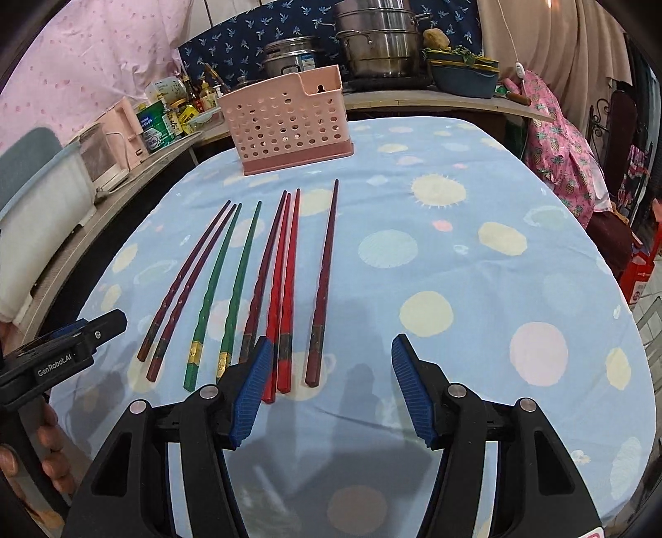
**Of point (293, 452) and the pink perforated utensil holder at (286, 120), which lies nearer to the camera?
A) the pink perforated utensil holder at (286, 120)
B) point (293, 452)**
B

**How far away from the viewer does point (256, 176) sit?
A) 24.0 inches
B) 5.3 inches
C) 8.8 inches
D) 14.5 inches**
D

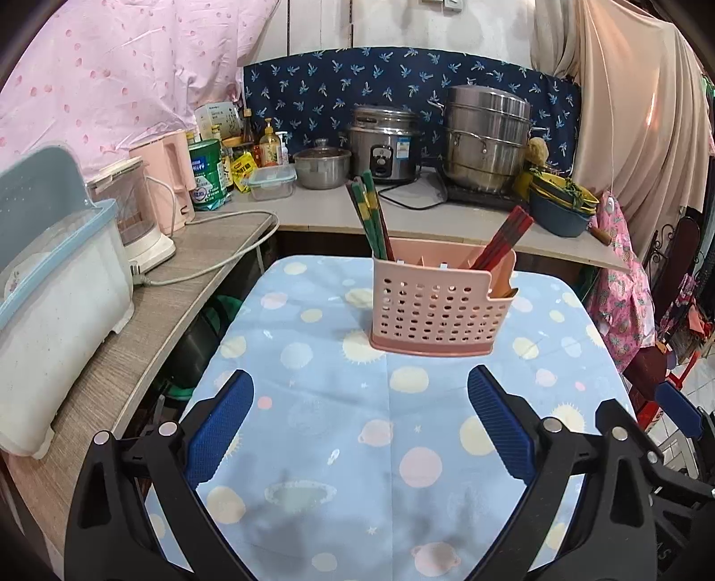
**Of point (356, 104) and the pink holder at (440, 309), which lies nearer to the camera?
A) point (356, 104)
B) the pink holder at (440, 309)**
B

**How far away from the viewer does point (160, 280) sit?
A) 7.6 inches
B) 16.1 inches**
B

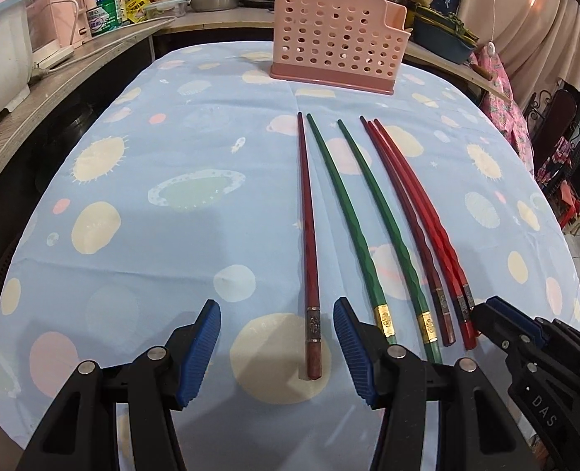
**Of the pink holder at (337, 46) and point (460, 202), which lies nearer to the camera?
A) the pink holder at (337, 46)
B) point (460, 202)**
B

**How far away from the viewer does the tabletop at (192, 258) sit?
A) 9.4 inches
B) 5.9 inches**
B

